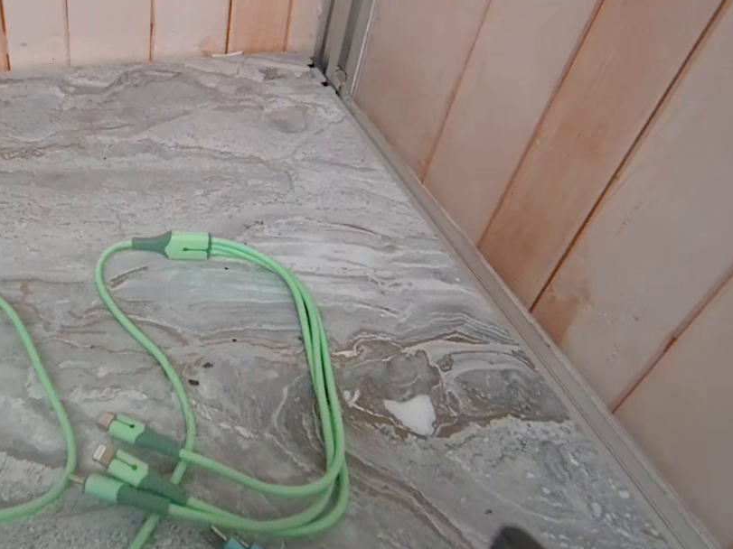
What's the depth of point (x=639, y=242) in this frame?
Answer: 0.362 metres
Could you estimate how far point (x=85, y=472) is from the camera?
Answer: 0.222 metres
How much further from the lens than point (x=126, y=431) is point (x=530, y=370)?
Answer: 0.092 metres
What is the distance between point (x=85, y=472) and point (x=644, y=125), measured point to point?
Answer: 0.304 metres
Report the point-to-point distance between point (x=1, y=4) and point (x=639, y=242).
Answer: 0.439 metres
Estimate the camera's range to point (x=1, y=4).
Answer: 0.393 metres
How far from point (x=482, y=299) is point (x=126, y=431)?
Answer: 0.195 metres
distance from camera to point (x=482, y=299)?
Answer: 0.349 metres
